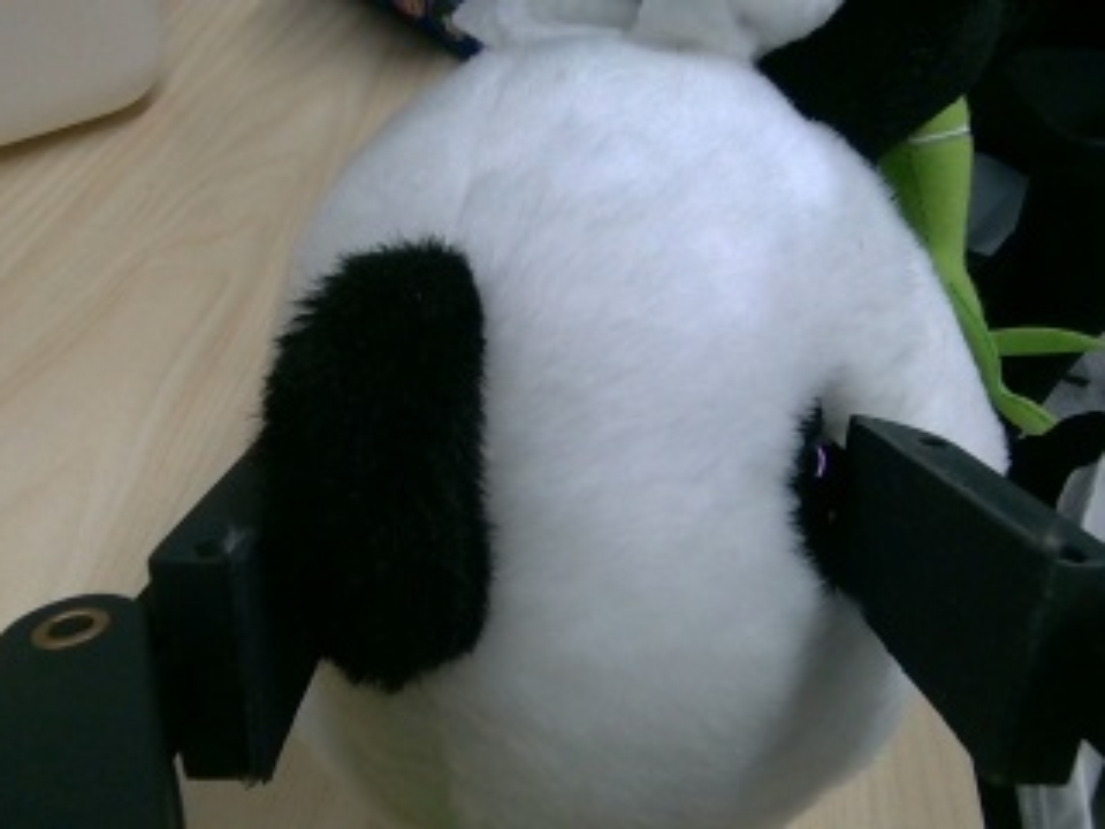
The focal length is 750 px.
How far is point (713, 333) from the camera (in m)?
0.086
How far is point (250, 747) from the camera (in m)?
0.071
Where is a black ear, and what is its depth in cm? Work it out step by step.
Position in the image: (374, 388)
Edges: (268, 470), (482, 463)
Size in the image = √((482 - 268)² + (470 - 463)²) = 214 px
Actual size ≈ 2.1 cm
Distance from the camera = focal length × actual size / size in the image = 750 × 2.1 / 214 = 7.4 cm
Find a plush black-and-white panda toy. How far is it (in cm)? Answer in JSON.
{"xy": [616, 284], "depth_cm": 9.7}
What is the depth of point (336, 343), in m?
0.077
